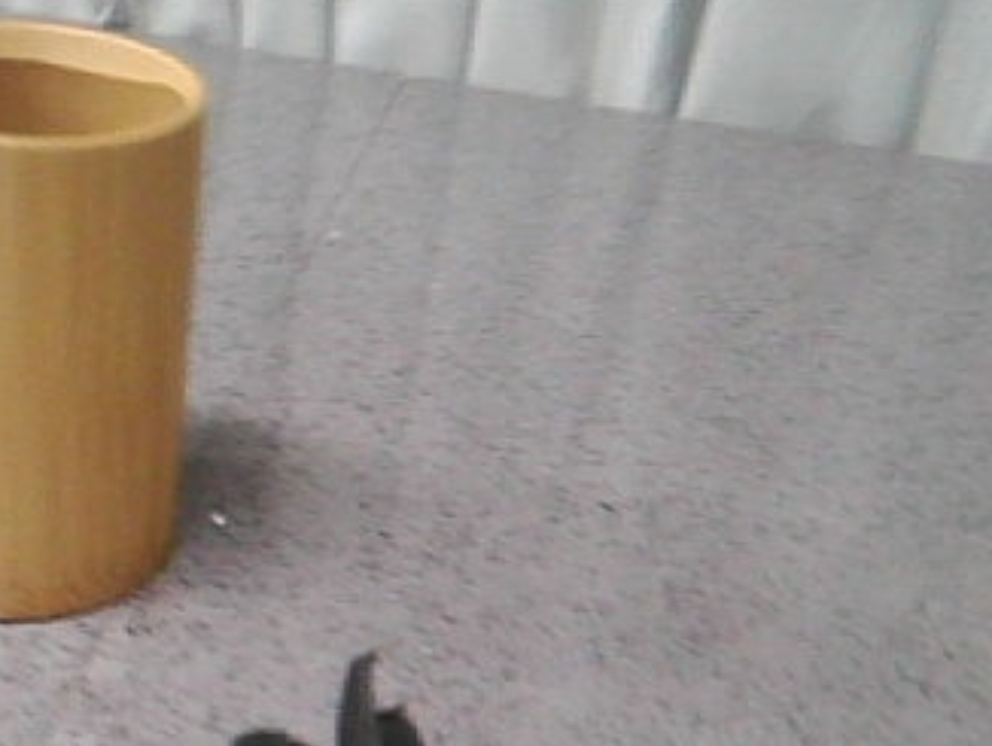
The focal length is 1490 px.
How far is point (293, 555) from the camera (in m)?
0.414
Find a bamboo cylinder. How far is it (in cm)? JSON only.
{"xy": [28, 153], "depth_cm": 31.3}
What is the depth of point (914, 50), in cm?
71.1
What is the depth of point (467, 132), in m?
0.704
